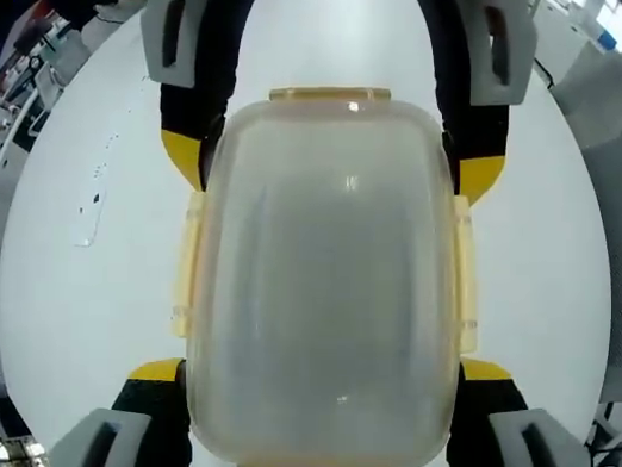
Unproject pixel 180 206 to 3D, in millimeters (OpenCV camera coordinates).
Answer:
(-106, -22, 185)

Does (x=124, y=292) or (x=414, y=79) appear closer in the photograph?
(x=124, y=292)

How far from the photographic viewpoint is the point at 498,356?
123 millimetres

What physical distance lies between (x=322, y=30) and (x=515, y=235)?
12.34 inches

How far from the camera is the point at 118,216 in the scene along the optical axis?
0.195 meters

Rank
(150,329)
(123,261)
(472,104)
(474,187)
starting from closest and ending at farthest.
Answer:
(472,104)
(474,187)
(150,329)
(123,261)

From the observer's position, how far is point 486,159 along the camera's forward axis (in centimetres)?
7.7

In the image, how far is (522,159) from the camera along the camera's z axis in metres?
0.165

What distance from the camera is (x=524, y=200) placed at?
15.4 cm

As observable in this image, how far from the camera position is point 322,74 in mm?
213

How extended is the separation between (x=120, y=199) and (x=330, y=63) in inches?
9.92

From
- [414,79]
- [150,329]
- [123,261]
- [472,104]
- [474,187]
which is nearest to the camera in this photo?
[472,104]

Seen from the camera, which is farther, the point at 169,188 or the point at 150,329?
the point at 169,188

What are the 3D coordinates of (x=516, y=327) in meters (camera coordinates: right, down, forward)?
(0.146, 0.066, 0.126)

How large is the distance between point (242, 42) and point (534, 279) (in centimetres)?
41.0

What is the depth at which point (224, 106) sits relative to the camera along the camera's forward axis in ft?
0.307

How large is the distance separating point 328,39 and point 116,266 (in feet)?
1.075

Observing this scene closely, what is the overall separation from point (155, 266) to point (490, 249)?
0.254 m

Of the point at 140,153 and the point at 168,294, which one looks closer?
the point at 168,294

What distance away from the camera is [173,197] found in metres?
0.189

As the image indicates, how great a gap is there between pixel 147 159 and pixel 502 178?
0.329 meters

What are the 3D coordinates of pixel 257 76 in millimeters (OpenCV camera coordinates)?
(-58, -163, 223)

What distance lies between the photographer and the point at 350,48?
22.6cm
